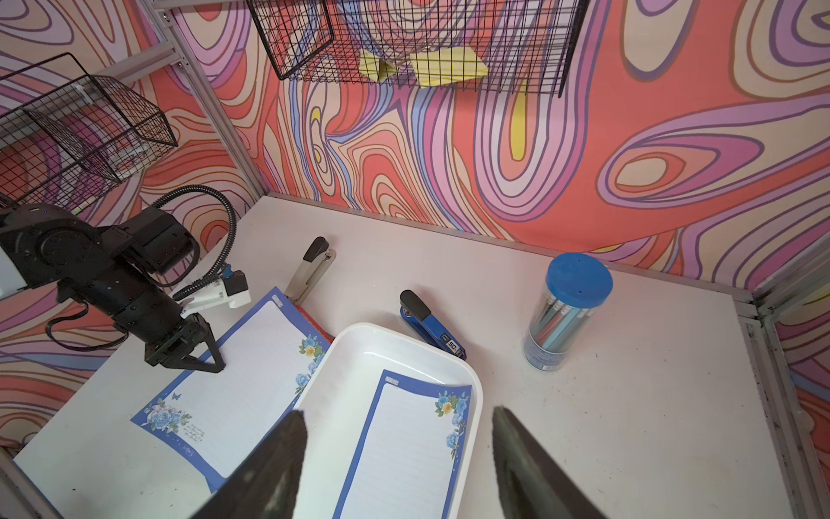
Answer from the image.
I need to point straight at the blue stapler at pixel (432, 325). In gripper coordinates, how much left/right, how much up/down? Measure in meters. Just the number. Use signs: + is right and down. [+0.052, +0.238]
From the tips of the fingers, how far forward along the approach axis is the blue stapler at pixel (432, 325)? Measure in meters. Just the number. 0.347
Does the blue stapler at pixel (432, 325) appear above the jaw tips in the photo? yes
